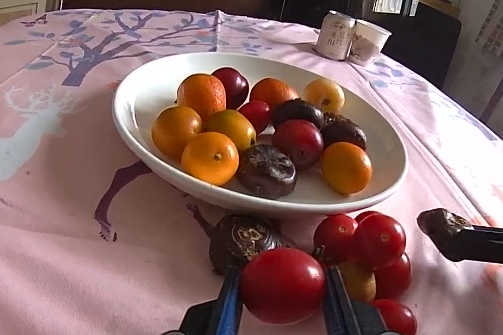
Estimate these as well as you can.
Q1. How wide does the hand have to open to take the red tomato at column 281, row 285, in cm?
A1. Just about 3.0 centimeters.

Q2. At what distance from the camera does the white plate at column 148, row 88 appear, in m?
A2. 0.279 meters or so.

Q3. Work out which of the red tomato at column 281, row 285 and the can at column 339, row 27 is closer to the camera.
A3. The red tomato is closer to the camera.

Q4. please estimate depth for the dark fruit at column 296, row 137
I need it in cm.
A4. The depth is 24.2 centimeters.

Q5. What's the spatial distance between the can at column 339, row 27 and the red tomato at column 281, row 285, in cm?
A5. I get 58.8 centimeters.

